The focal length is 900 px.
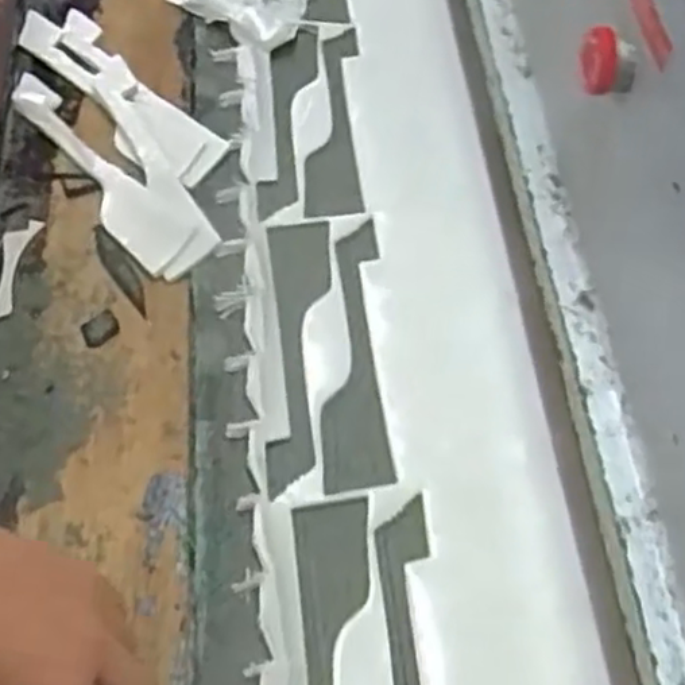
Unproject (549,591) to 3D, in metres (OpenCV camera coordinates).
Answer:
(0.126, 0.150, 0.559)

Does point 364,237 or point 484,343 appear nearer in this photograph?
point 484,343

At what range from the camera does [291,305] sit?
653 millimetres

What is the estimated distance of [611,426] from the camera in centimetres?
52.4

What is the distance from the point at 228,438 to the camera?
23.37 inches

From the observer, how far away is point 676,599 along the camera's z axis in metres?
0.477

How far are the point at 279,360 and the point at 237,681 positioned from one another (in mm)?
204

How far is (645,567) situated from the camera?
19.22 inches

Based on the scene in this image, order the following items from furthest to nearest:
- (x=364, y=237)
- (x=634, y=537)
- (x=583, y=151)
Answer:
(x=364, y=237) > (x=583, y=151) > (x=634, y=537)

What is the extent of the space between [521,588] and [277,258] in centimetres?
29.1

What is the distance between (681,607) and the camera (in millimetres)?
474

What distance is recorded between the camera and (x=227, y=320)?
632 millimetres

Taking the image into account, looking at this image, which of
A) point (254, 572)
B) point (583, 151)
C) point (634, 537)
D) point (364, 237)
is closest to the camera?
point (634, 537)

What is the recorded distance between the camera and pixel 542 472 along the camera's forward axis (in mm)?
589

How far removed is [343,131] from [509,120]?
0.147 m

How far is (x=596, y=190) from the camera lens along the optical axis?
1.931ft

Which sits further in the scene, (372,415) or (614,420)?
(372,415)

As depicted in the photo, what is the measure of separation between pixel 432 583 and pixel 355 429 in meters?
0.110

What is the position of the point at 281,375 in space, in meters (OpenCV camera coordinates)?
(-0.042, 0.021, 0.615)

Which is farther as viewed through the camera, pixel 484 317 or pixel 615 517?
pixel 484 317

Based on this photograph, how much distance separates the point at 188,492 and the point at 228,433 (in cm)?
4.5

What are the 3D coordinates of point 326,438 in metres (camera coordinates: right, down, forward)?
(-0.010, 0.062, 0.600)

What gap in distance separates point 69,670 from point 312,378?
0.266 m
